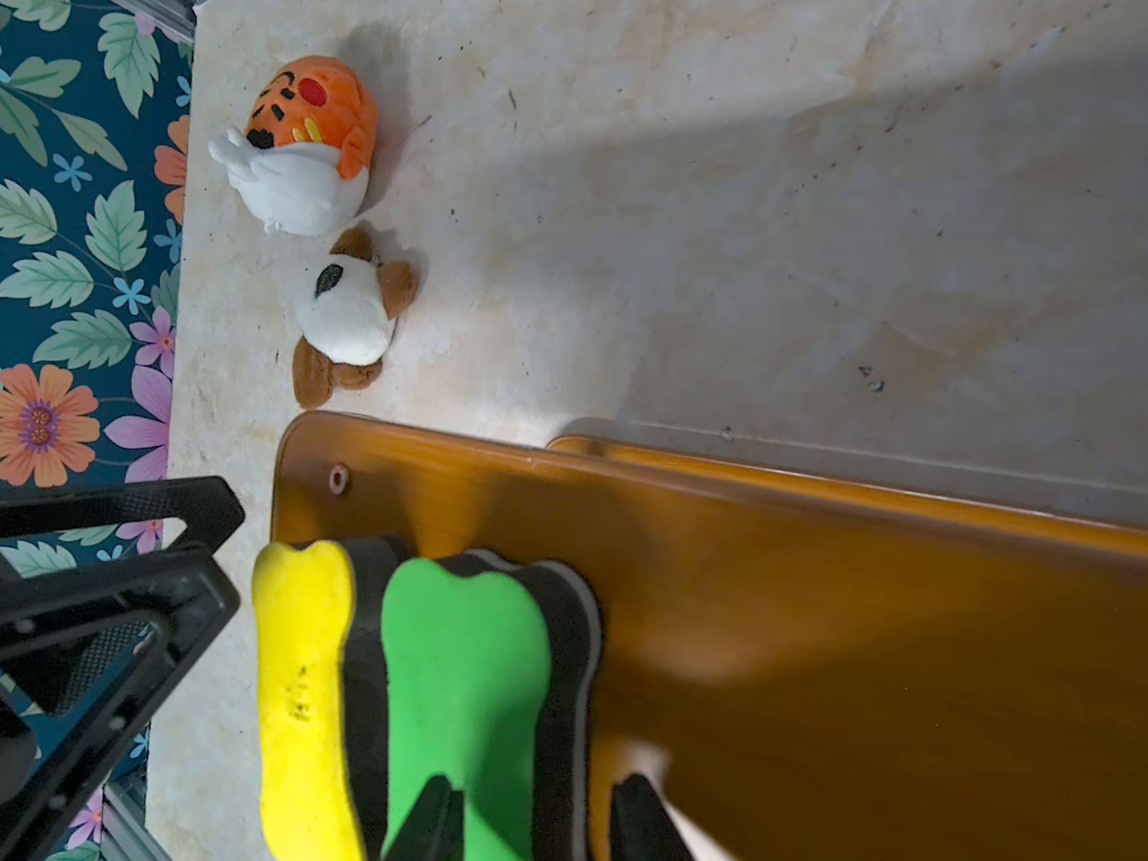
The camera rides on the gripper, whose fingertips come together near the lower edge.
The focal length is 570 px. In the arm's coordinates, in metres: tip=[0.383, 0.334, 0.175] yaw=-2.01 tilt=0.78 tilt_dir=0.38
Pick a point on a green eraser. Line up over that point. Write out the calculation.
Green eraser: at (463, 681)
Where the gripper would land: (521, 805)
Offset right in the picture ≈ -0.012 m
Offset up in the picture ≈ 0.018 m
Picture right, in the arm's axes = (cos(yaw), sin(yaw)) = (cos(-2.01), sin(-2.01)) = (-0.425, -0.905)
Picture up, in the arm's axes = (-sin(yaw), cos(yaw)) = (0.905, -0.425)
Move = offset right × picture right + offset up × picture up = -0.012 × (-0.425, -0.905) + 0.018 × (0.905, -0.425) = (0.021, 0.003) m
New position = tip + move = (0.383, 0.334) + (0.021, 0.003) = (0.404, 0.337) m
Distance to move = √(0.021² + 0.003²) = 0.021 m
Lined up to begin with (within 0.02 m)? 0.021 ≥ 0.02, so no
